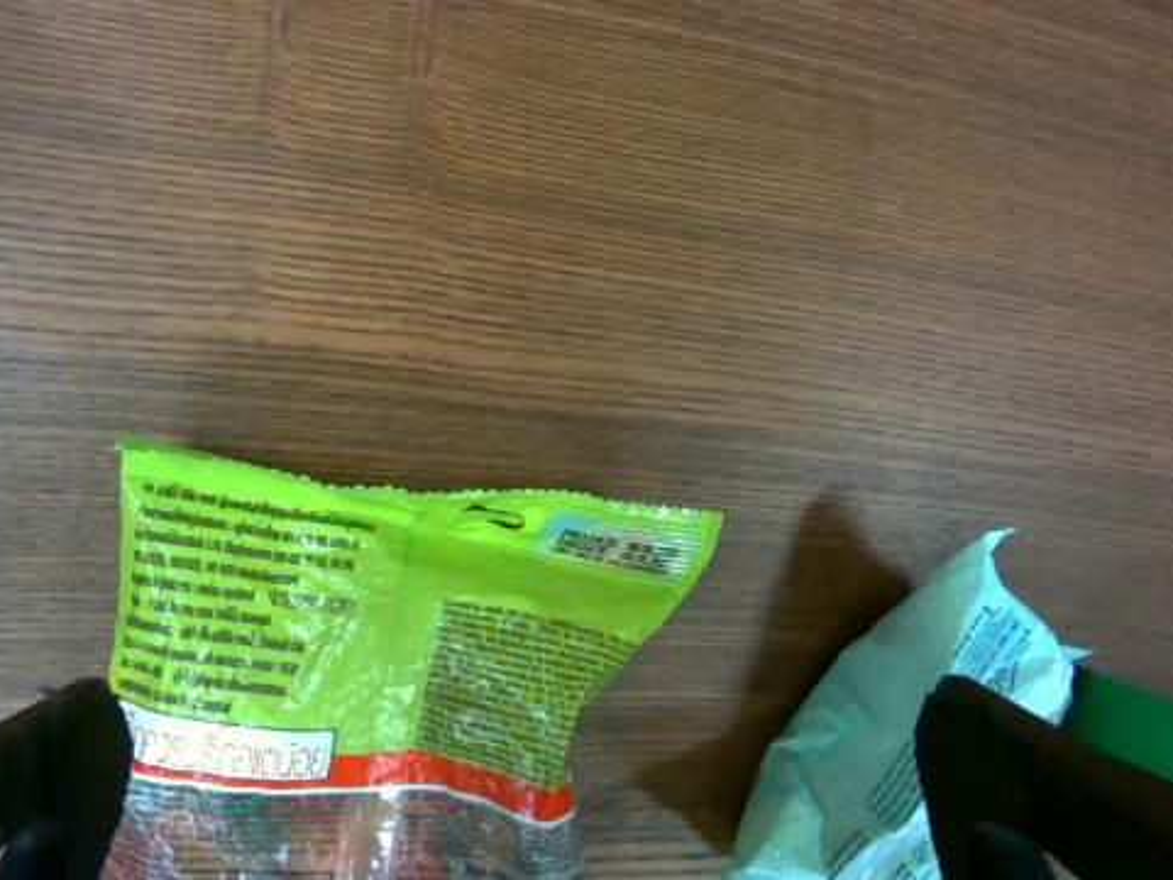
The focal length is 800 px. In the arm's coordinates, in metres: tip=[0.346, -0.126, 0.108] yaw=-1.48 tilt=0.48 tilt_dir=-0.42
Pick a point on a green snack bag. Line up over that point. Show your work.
Green snack bag: pixel (375, 636)
Going straight down, the gripper lands at: (425, 572)
Gap right in the image ≈ -0.011 m
Gap up in the image ≈ -0.014 m
Image right, in the arm's axes = (cos(yaw), sin(yaw)) = (cos(-1.48), sin(-1.48)) = (0.091, -0.996)
Image up, in the arm's axes = (-sin(yaw), cos(yaw)) = (0.996, 0.091)
Move = gap right × image right + gap up × image up = -0.011 × (0.091, -0.996) + (-0.014) × (0.996, 0.091) = (-0.015, 0.010) m
New position = tip + move = (0.346, -0.126) + (-0.015, 0.010) = (0.331, -0.116) m
Distance to move = √((-0.015)² + 0.010²) = 0.018 m
Already lined up (within 0.02 m)? 0.018 < 0.02, so yes
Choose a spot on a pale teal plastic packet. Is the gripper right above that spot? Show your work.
Pale teal plastic packet: pixel (836, 815)
Going straight down, the gripper lands at: (425, 572)
Gap right in the image ≈ 0.112 m
Gap up in the image ≈ -0.071 m
Image right, in the arm's axes = (cos(yaw), sin(yaw)) = (cos(-1.48), sin(-1.48)) = (0.091, -0.996)
Image up, in the arm's axes = (-sin(yaw), cos(yaw)) = (0.996, 0.091)
Move = gap right × image right + gap up × image up = 0.112 × (0.091, -0.996) + (-0.071) × (0.996, 0.091) = (-0.061, -0.118) m
New position = tip + move = (0.346, -0.126) + (-0.061, -0.118) = (0.285, -0.244) m
Distance to move = √((-0.061)² + (-0.118)²) = 0.133 m
Lined up (within 0.02 m)? 0.133 ≥ 0.02, so no
